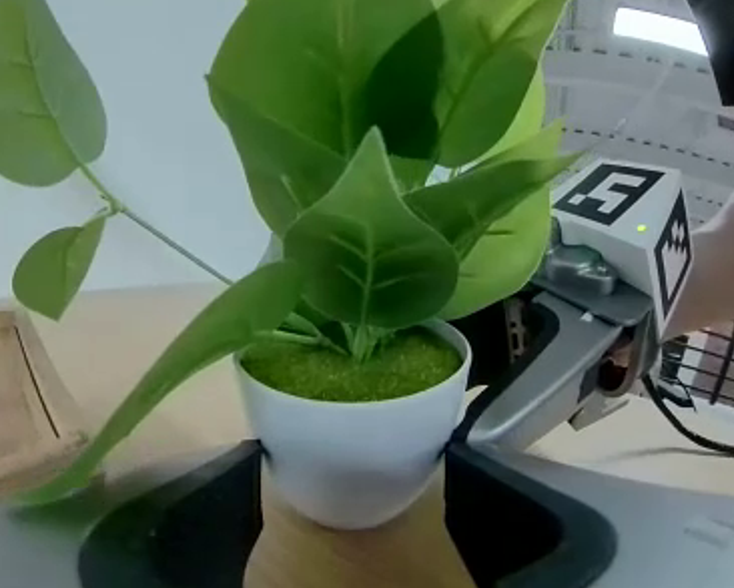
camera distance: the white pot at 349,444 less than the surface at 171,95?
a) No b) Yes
b
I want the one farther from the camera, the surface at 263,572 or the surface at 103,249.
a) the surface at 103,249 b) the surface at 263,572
a
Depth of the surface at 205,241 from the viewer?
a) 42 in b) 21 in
b
